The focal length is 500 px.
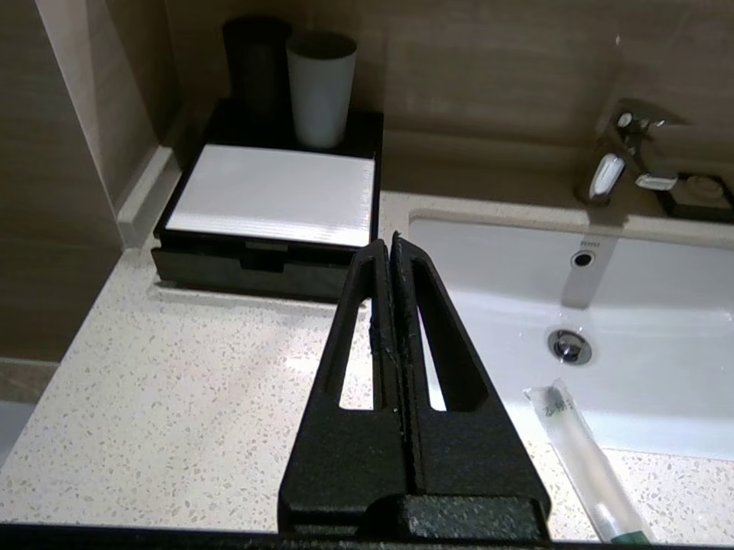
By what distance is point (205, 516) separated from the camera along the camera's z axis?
1.181 feet

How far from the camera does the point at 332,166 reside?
560 millimetres

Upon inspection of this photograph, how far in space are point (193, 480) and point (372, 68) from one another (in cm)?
50.7

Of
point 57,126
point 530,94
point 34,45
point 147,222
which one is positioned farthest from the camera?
point 530,94

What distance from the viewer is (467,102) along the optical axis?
0.652m

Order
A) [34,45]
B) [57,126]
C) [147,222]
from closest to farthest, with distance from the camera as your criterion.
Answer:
[34,45] < [57,126] < [147,222]

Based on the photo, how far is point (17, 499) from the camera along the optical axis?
0.355m

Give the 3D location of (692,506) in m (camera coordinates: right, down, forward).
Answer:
(0.257, 0.183, 0.399)

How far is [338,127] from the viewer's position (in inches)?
22.67

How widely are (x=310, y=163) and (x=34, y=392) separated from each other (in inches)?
21.02

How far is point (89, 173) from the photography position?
0.462 metres

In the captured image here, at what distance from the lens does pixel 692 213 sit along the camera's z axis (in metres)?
0.659

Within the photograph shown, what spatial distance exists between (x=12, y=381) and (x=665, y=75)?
0.964m

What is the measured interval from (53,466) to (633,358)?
671 millimetres

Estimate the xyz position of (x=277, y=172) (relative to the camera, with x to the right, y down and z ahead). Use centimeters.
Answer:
(-9.8, -11.3, 54.3)

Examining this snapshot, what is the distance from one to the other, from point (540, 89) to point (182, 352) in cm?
52.3

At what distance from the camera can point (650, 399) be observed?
0.628m

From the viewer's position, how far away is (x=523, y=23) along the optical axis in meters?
0.576

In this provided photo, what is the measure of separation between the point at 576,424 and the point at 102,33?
54.4 centimetres

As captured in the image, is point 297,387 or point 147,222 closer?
point 297,387

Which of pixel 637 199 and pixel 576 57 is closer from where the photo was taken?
pixel 576 57

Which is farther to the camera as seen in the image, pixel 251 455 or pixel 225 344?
pixel 225 344

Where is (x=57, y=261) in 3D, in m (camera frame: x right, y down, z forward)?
(-0.358, -0.016, 0.560)
